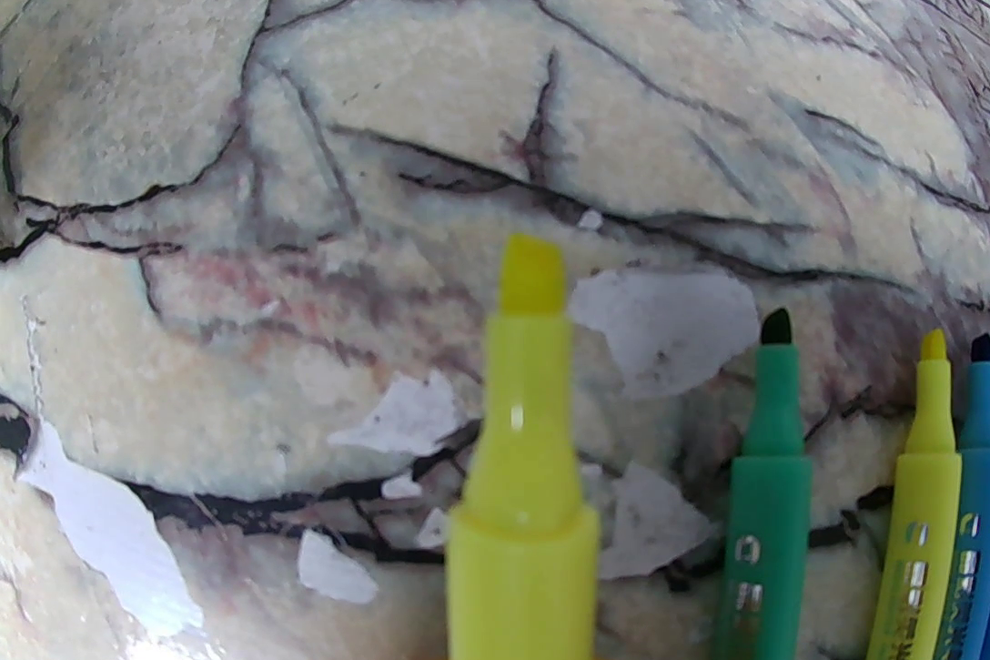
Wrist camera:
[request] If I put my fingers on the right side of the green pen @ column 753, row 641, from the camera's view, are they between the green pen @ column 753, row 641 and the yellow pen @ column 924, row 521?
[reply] Yes
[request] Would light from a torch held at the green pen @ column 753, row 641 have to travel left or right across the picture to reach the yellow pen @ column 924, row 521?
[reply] Right
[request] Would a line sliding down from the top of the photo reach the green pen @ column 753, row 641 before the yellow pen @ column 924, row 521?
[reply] No
